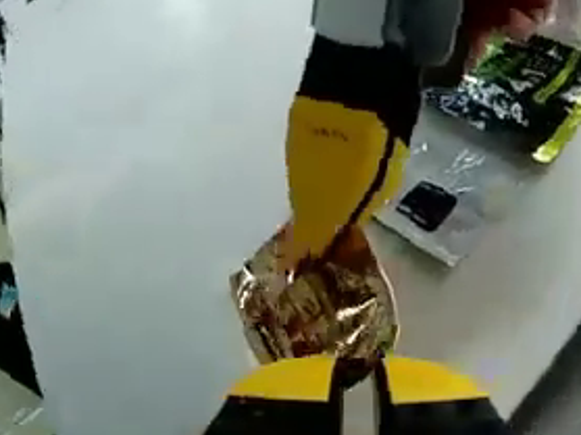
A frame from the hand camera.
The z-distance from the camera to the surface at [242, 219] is 0.224 m.
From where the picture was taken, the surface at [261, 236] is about 0.213 m away.
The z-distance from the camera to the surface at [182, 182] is 0.257 m.
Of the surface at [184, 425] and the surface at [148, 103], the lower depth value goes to the surface at [184, 425].
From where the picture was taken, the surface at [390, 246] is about 0.189 m away.
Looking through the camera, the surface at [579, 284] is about 0.149 m away.
